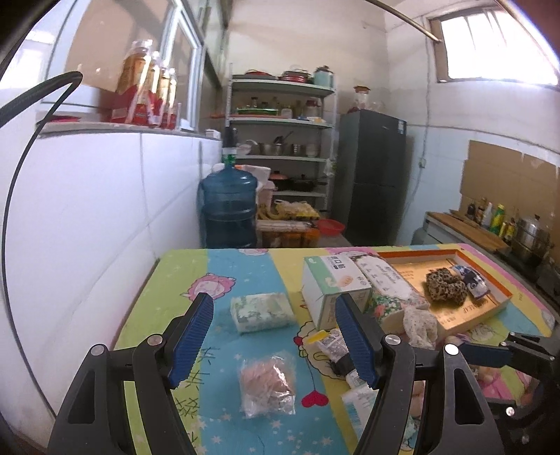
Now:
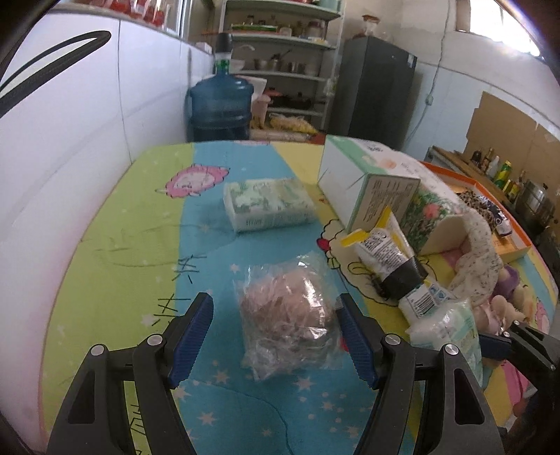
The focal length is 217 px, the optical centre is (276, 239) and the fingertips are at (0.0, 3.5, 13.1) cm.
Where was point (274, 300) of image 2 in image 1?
[256, 377]
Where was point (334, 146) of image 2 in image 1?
[308, 268]
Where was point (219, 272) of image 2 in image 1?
[228, 358]
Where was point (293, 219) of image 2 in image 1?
[277, 325]
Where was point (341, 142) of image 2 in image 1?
[313, 264]
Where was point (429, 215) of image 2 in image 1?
[378, 314]
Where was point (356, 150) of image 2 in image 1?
[322, 271]
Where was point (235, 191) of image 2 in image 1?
[238, 305]
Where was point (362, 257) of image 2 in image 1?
[321, 349]
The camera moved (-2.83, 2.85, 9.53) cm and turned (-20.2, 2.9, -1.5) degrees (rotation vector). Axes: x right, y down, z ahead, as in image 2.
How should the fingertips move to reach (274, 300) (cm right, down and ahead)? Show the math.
In image 1: (256, 377)
Lens distortion: too large to triangulate
Depth by eye ≈ 10.6 cm
Right of the camera = (x − centre x) × depth / focal length = (274 − 276) × 10.6 / 217 = -0.1 cm
Down from the camera = (y − centre y) × depth / focal length = (300 − 239) × 10.6 / 217 = 3.0 cm
From the fingertips = (right, down, depth) − fingertips = (-0.1, 3.0, 10.6) − (0.0, 3.5, 13.1) = (-0.1, -0.5, -2.5) cm
Would closing now pinch that exact spot? maybe
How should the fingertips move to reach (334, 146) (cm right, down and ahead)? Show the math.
In image 1: (308, 268)
Lens distortion: too large to triangulate
Depth by eye ≈ 19.6 cm
Right of the camera ≈ 5.8 cm
Down from the camera ≈ -9.3 cm
From the fingertips = (right, down, depth) − fingertips = (5.8, -9.3, 19.6) − (0.0, 3.5, 13.1) = (5.8, -12.8, 6.5) cm
Would closing now pinch that exact spot? no
